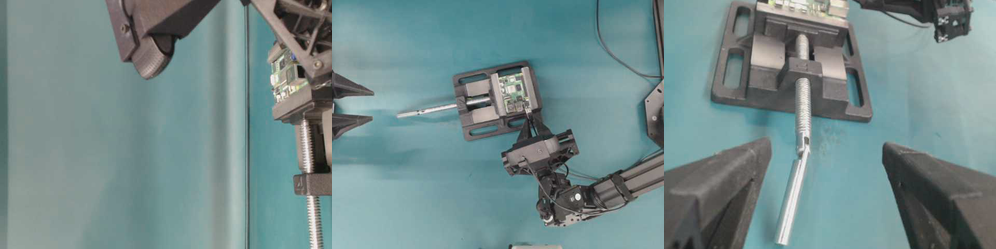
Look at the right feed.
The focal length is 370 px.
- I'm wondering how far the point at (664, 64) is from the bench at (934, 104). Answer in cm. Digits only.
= 32.3
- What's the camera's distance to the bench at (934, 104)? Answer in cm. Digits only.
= 46.8
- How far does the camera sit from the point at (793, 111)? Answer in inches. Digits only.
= 15.1
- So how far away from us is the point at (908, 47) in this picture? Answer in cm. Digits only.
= 55.4
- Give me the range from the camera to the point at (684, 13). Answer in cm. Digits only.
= 46.0
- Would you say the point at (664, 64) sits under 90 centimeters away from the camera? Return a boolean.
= True
